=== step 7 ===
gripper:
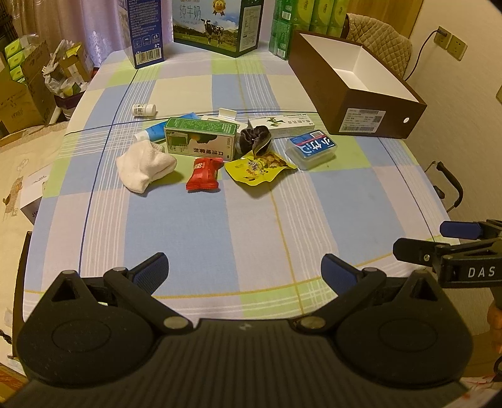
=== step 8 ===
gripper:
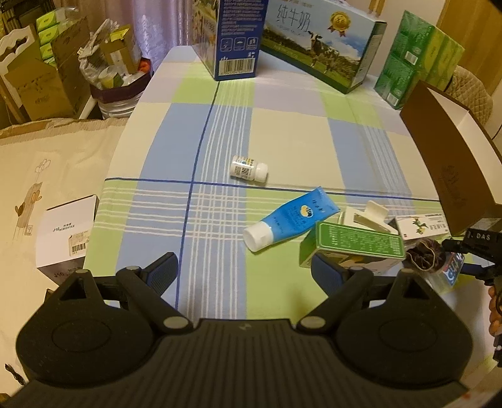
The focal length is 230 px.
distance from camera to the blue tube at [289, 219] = 27.7 centimetres
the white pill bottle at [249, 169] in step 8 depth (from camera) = 29.7 centimetres
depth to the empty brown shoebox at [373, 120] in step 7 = 43.2 centimetres
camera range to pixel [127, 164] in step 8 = 30.9 centimetres
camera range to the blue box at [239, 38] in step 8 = 36.5 centimetres
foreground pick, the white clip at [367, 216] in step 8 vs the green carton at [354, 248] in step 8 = the green carton
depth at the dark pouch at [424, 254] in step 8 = 24.5 centimetres
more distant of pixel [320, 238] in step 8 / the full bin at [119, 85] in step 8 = the full bin at [119, 85] in step 8
